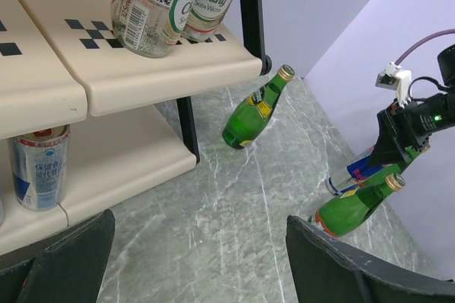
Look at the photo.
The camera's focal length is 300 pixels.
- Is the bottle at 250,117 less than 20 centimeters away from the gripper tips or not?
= No.
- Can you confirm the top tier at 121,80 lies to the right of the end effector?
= No.
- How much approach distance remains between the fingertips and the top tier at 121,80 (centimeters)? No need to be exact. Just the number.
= 13
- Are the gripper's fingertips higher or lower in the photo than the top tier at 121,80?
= Lower.
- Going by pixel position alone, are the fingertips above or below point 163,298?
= Above.
